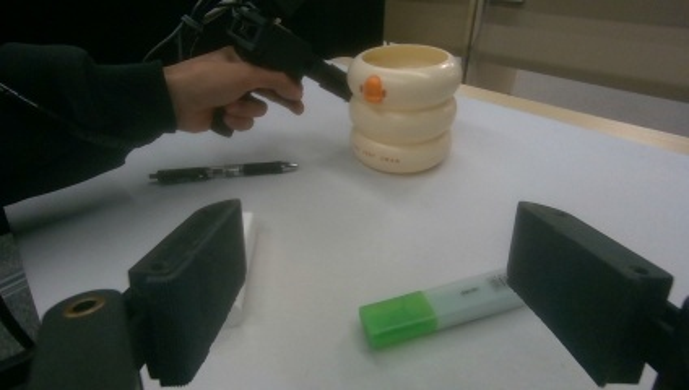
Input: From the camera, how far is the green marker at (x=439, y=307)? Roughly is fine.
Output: Its depth is about 8 in.
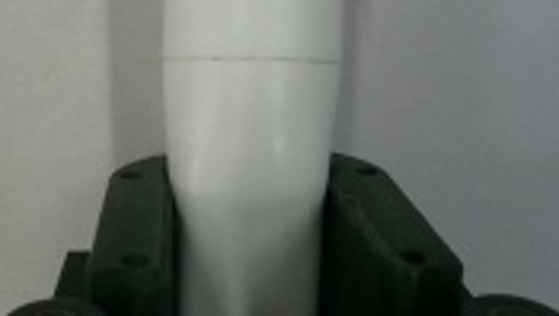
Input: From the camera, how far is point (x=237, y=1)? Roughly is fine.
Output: Its depth is about 3 in.
